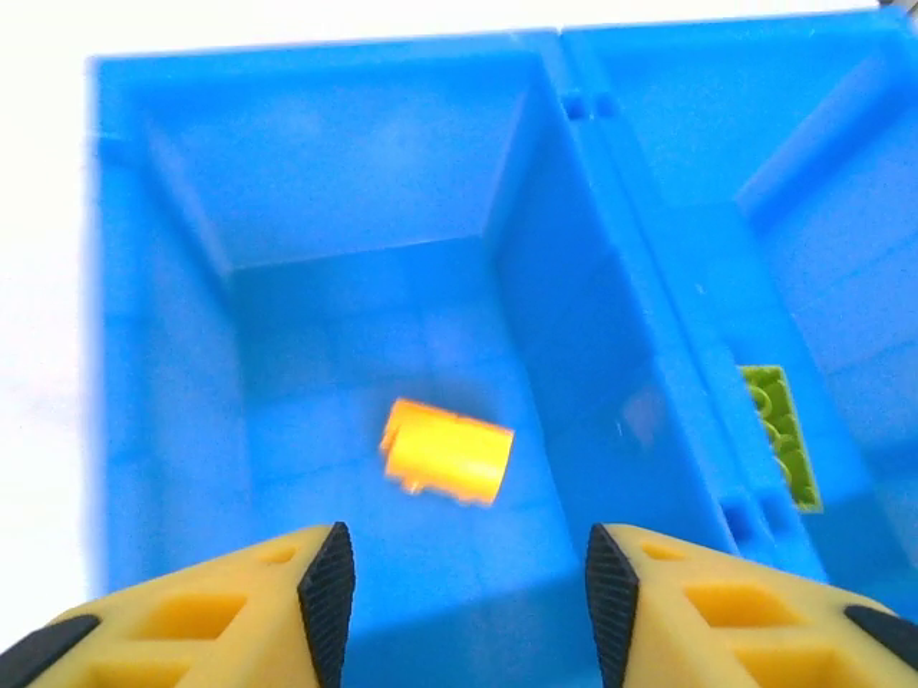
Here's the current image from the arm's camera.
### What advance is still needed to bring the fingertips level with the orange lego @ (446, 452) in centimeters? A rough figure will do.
11 cm.

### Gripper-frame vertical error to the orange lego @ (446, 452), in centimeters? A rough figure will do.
6 cm down.

